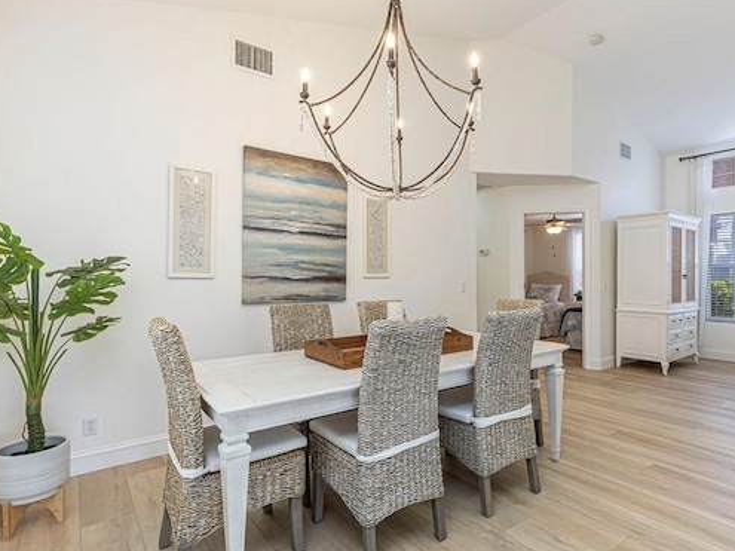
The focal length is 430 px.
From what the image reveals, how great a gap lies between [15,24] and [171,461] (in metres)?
2.56

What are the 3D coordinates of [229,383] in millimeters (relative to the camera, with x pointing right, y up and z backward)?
(-600, -476, -1932)

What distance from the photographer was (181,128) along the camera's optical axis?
3009mm

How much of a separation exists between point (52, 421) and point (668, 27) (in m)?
5.81

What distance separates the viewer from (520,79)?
4.66 m

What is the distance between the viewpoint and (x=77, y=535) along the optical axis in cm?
208

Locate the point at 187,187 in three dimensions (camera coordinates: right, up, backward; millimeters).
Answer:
(-1211, 594, -3015)

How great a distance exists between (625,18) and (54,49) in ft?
14.9

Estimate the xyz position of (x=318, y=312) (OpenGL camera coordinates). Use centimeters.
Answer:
(-33, -26, -299)

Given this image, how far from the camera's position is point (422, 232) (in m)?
4.20

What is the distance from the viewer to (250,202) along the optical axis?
3.24 meters

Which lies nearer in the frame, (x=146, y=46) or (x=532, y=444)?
(x=532, y=444)

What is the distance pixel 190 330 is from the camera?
10.0 ft

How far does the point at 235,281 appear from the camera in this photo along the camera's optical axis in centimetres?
321

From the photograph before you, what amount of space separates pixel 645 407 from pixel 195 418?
386 centimetres

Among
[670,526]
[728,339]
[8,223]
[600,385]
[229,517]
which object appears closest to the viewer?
[229,517]

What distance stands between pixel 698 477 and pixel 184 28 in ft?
14.3

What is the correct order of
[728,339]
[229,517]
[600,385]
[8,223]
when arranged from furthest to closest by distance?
[728,339] > [600,385] > [8,223] > [229,517]

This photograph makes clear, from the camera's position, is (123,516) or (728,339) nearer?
(123,516)

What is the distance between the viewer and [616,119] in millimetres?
5459

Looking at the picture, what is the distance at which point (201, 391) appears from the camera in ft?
6.06

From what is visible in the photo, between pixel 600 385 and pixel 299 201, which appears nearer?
pixel 299 201

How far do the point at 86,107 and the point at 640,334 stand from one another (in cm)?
594
